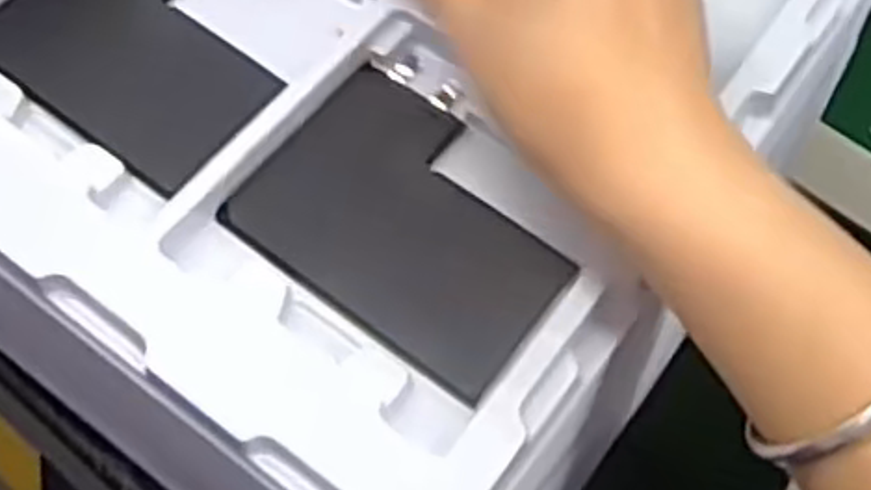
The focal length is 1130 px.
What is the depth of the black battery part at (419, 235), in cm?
31.0
